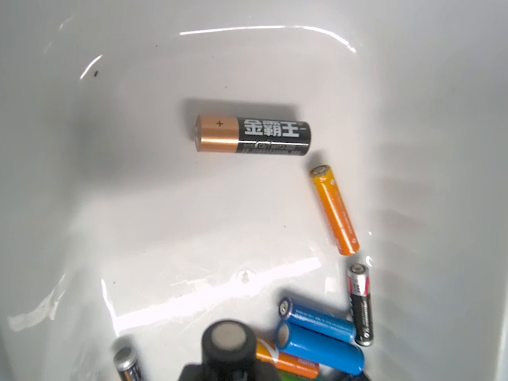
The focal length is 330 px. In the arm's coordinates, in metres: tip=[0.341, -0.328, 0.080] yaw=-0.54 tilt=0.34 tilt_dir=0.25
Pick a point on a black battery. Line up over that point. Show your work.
Black battery: pixel (226, 379)
Going straight down, the gripper lands at: (228, 366)
Error right in the picture ≈ -0.004 m
Error up in the picture ≈ 0.010 m (measured in the arm's xy plane; from this camera angle, the point appears below the landing spot)
Picture right, in the arm's axes = (cos(yaw), sin(yaw)) = (cos(-0.54), sin(-0.54)) = (0.858, -0.514)
Picture up, in the arm's axes = (-sin(yaw), cos(yaw)) = (0.514, 0.858)
Move = error right * picture right + error up * picture up = -0.004 * (0.858, -0.514) + 0.010 * (0.514, 0.858) = (0.002, 0.011) m
Target = tip + move = (0.341, -0.328) + (0.002, 0.011) = (0.343, -0.317) m
Distance to move = sqrt(0.002^2 + 0.011^2) = 0.011 m
Lined up already (within 0.02 m)? 0.011 < 0.02, so yes
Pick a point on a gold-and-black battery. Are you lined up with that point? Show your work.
Gold-and-black battery: pixel (252, 135)
Going straight down, the gripper lands at: (228, 366)
Error right in the picture ≈ 0.023 m
Error up in the picture ≈ 0.056 m
Picture right, in the arm's axes = (cos(yaw), sin(yaw)) = (cos(-0.54), sin(-0.54)) = (0.858, -0.514)
Picture up, in the arm's axes = (-sin(yaw), cos(yaw)) = (0.514, 0.858)
Move = error right * picture right + error up * picture up = 0.023 * (0.858, -0.514) + 0.056 * (0.514, 0.858) = (0.049, 0.036) m
Target = tip + move = (0.341, -0.328) + (0.049, 0.036) = (0.390, -0.292) m
Distance to move = sqrt(0.049^2 + 0.036^2) = 0.061 m
Lined up (within 0.02 m)? 0.061 >= 0.02, so no
